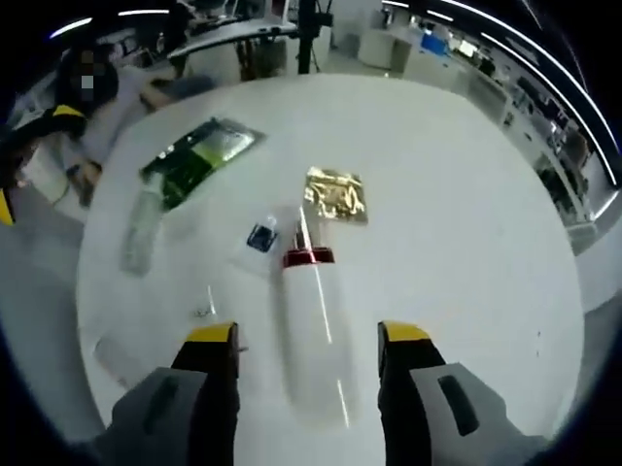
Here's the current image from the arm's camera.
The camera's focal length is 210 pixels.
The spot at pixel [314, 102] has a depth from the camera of 0.31 meters.
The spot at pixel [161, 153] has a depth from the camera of 0.23 meters.
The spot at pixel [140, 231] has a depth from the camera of 0.15 meters.
